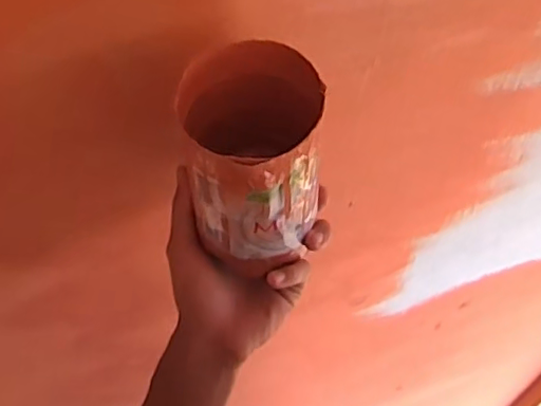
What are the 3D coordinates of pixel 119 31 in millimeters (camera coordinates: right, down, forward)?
(-90, -103, 376)

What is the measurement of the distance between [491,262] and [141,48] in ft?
2.088

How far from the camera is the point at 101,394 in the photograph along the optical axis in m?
0.743

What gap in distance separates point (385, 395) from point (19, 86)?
1.137 meters

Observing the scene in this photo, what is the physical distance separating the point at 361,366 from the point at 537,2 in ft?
2.787

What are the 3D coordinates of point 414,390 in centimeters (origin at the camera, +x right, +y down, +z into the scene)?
(29.6, 38.5, 130.0)

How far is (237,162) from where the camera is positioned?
329mm

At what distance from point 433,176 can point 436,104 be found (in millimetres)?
112

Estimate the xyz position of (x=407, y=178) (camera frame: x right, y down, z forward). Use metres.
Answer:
(0.134, -0.024, 0.622)

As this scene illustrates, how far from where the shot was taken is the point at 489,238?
81.7 centimetres

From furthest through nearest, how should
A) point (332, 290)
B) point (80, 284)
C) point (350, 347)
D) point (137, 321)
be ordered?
point (350, 347)
point (332, 290)
point (137, 321)
point (80, 284)

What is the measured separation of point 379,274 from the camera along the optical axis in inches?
30.95

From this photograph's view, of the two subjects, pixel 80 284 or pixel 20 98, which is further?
pixel 80 284

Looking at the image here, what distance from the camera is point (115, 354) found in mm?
700

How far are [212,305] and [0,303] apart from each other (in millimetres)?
246

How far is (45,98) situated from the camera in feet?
1.307

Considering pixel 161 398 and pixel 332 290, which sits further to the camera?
pixel 332 290

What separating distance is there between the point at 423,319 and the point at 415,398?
375mm

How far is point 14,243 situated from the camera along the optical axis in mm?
508

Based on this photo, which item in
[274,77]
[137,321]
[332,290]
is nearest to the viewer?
[274,77]

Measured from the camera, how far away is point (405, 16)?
1.442 feet

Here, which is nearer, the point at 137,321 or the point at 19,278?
the point at 19,278

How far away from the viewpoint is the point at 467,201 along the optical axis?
0.703m
